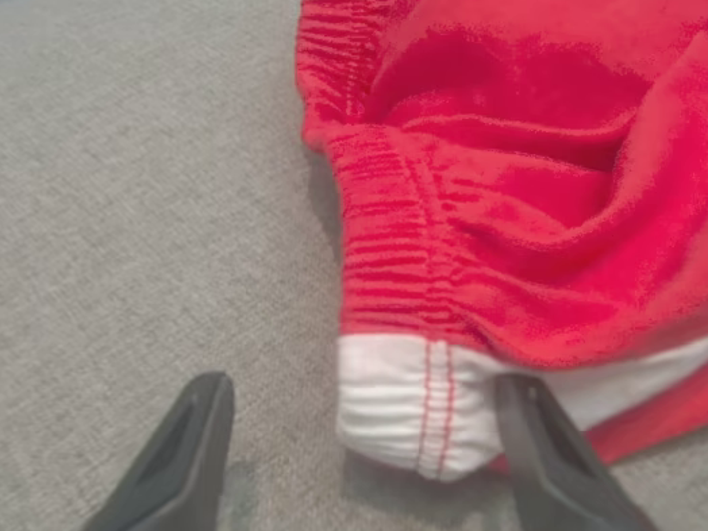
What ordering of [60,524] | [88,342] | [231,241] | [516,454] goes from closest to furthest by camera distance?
[516,454]
[60,524]
[88,342]
[231,241]

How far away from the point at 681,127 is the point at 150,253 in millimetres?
113

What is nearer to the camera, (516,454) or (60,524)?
(516,454)

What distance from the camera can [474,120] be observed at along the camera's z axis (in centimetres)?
14.0

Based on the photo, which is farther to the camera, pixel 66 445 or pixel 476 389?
pixel 66 445

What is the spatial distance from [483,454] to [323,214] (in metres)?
0.082

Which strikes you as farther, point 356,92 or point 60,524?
point 356,92

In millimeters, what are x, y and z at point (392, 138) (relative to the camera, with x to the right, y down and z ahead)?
(8, -25, 136)

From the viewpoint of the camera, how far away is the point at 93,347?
0.451ft

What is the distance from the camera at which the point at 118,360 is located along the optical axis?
13.6 cm

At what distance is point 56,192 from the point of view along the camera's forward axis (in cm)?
17.2

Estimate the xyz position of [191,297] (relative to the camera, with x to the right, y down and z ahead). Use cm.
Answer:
(-3.6, 0.7, 14.7)

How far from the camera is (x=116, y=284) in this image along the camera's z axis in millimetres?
150

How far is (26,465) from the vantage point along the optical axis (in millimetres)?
119

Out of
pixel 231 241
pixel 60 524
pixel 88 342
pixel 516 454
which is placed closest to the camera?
pixel 516 454

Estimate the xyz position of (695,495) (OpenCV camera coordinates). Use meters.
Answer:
(0.064, 0.043, 0.118)

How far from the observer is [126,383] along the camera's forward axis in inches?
5.19

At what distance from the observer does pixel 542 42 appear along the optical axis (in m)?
0.136

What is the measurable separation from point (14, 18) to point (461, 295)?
219mm

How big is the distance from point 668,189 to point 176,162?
12.1 cm

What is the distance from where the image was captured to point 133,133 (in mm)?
189

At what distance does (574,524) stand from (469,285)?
1.59 inches

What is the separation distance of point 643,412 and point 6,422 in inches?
4.75
